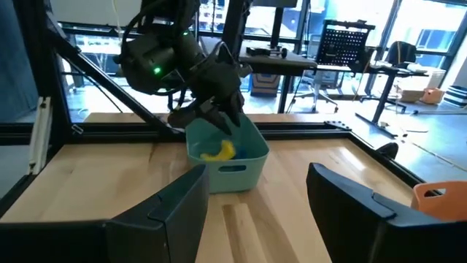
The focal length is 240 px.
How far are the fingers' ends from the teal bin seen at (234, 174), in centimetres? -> 29.8
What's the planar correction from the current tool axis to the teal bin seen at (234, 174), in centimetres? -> left 1.7, down 15.2
